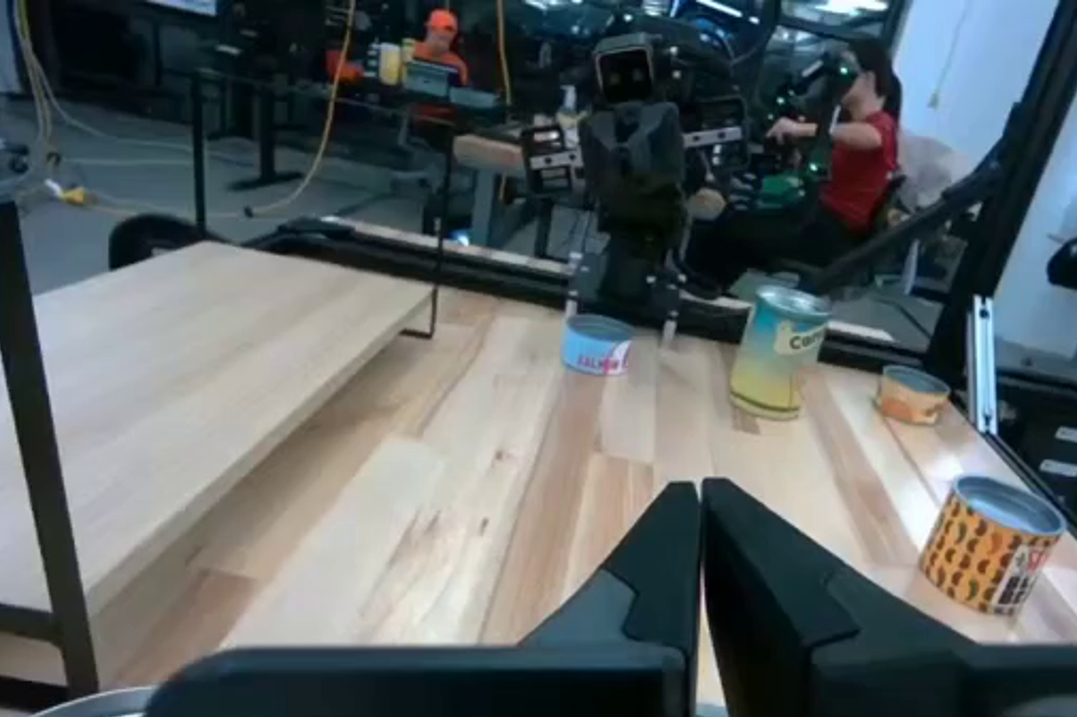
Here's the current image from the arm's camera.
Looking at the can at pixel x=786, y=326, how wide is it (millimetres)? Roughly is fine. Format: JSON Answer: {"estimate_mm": 62}
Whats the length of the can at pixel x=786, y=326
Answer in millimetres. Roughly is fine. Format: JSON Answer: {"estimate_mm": 109}
